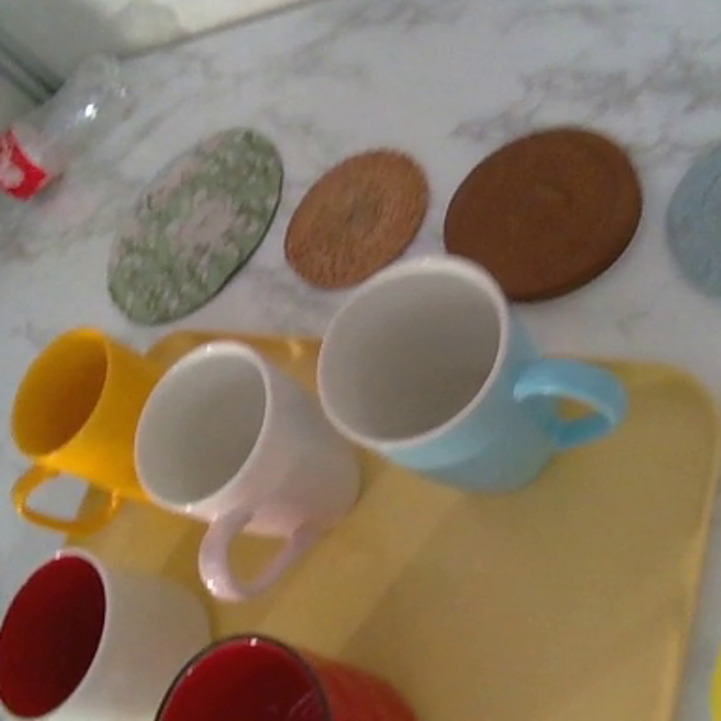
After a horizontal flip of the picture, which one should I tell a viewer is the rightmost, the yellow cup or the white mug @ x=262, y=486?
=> the yellow cup
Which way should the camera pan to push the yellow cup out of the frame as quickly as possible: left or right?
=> right
